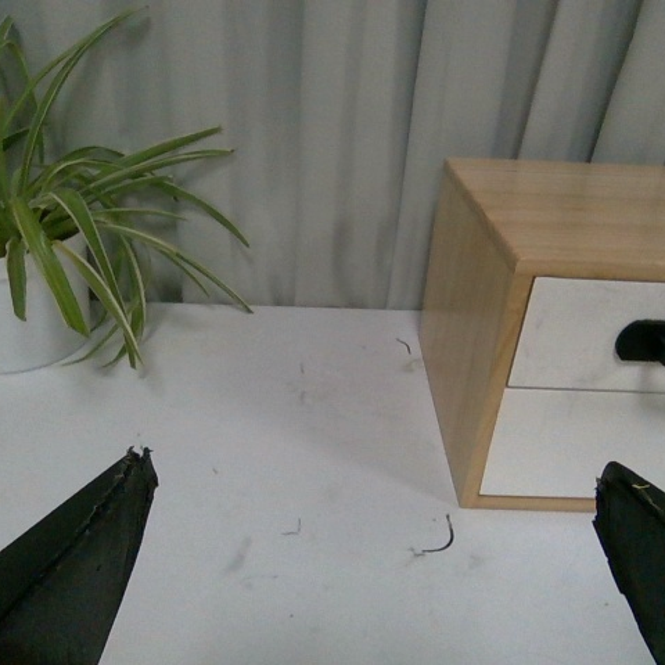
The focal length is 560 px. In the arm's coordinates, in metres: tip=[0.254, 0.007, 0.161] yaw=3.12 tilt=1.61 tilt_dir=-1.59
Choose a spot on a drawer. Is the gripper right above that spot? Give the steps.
Drawer: at (574, 334)
Spot straight below the gripper: below the image
Gap right in the image ≈ 0.156 m
Gap up in the image ≈ 0.225 m
Image right, in the arm's axes = (cos(yaw), sin(yaw)) = (cos(3.12), sin(3.12)) = (-1.000, 0.022)
Image up, in the arm's axes = (-sin(yaw), cos(yaw)) = (-0.022, -1.000)
Move = gap right * image right + gap up * image up = 0.156 * (-1.000, 0.022) + 0.225 * (-0.022, -1.000) = (-0.161, -0.222) m
Target = tip + move = (0.254, 0.007) + (-0.161, -0.222) = (0.093, -0.215) m
Length of the move = sqrt((-0.161)^2 + (-0.222)^2) = 0.274 m
Lined up (within 0.02 m)? 0.274 >= 0.02, so no
